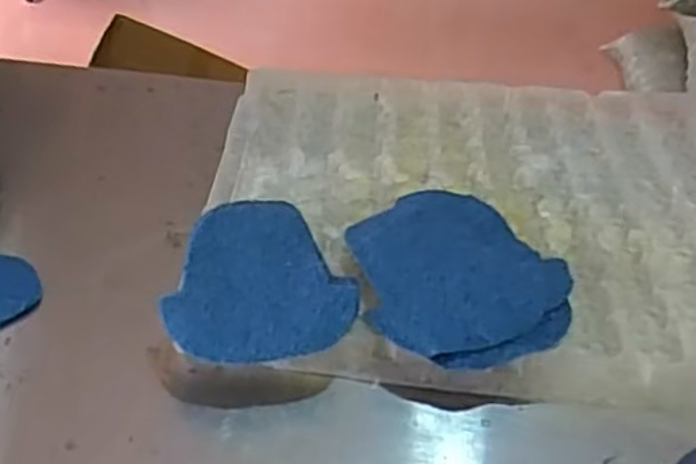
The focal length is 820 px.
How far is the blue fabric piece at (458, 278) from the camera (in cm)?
58.5
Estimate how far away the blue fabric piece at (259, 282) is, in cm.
57.8
